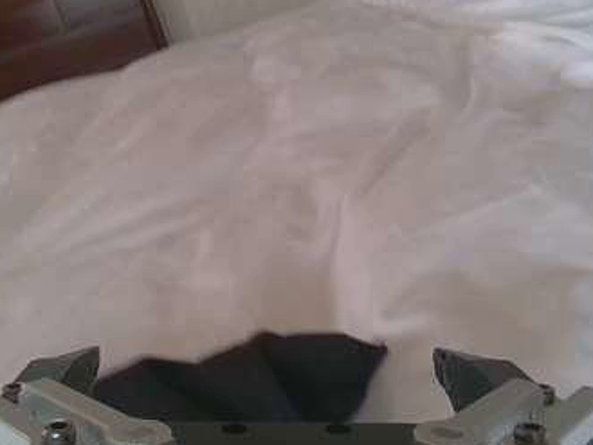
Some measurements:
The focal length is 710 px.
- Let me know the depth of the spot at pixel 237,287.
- It's roughly 0.481 m from the lens.
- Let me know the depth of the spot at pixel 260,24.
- It's roughly 1.615 m from the lens.
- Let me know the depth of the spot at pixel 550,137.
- It's roughly 0.490 m from the lens.
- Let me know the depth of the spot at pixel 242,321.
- It's roughly 0.443 m from the lens.
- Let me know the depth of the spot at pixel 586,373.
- It's roughly 0.299 m from the lens.
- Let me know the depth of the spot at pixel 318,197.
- It's roughly 0.576 m from the lens.
